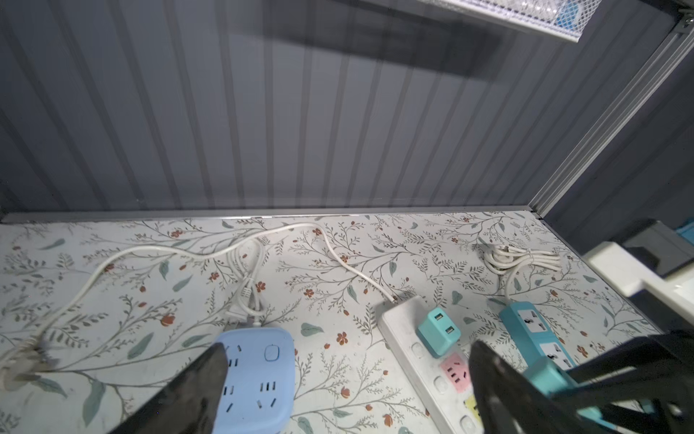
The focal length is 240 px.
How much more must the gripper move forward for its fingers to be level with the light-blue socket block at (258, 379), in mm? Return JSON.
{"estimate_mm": 102}
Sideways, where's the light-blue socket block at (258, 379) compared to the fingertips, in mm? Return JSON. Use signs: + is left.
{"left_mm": 94}
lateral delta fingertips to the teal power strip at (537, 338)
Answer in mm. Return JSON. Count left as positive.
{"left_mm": -288}
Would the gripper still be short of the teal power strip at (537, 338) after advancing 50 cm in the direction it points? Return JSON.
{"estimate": false}
